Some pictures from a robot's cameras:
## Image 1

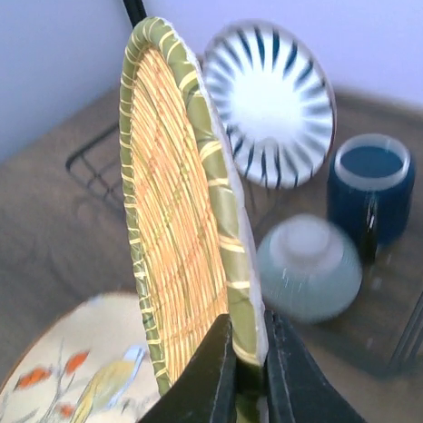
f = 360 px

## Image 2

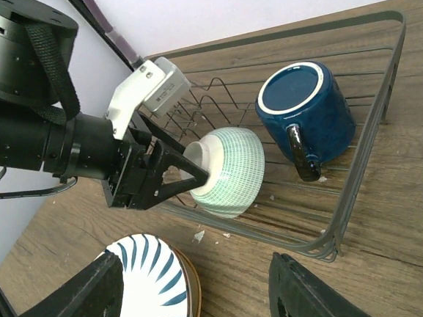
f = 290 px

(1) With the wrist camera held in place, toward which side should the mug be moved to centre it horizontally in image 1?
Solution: Left
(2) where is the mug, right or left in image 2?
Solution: Right
